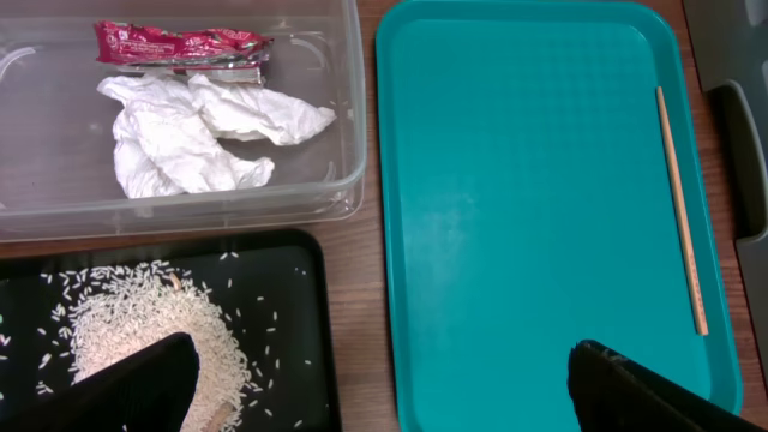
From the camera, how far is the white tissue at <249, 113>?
approx. 29.9 cm

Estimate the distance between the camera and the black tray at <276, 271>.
approx. 32.3 cm

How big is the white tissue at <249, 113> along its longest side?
approx. 9.8 cm

